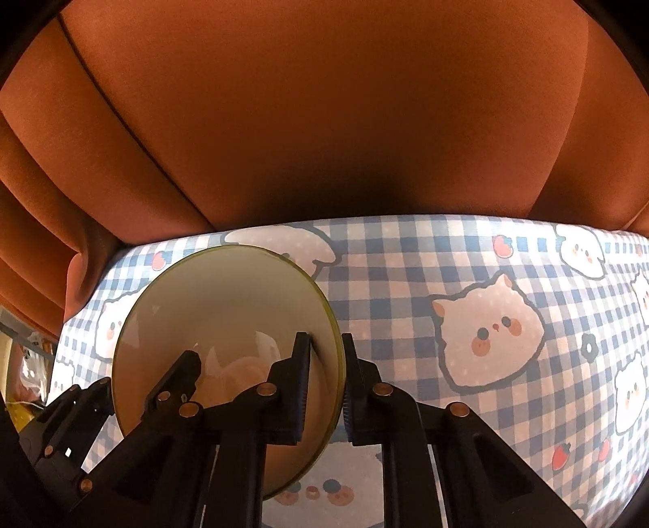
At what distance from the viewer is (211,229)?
234 millimetres

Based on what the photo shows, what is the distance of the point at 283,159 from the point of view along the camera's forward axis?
16.5 cm

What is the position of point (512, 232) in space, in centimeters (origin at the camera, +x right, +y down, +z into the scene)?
(17.8, -4.3, 18.2)

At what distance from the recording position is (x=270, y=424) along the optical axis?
6.5 cm

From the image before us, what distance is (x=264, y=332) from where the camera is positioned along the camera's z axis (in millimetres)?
138

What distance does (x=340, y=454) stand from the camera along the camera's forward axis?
124 millimetres

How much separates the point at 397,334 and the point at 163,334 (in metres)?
0.149

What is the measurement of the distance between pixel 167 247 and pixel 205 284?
14.2 cm

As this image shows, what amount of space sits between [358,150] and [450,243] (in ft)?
0.351

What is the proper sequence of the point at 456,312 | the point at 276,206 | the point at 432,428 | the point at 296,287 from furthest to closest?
the point at 276,206 → the point at 456,312 → the point at 296,287 → the point at 432,428

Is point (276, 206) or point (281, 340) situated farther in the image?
point (276, 206)

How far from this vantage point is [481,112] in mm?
115

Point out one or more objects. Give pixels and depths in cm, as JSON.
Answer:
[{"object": "blue-and-white checked cloth", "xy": [405, 276], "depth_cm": 18.1}]

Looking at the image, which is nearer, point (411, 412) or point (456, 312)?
point (411, 412)

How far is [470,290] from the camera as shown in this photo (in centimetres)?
16.7

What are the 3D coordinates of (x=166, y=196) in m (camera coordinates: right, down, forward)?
(-0.138, -0.073, 0.181)

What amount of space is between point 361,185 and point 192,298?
0.488ft

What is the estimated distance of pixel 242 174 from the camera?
0.578 ft
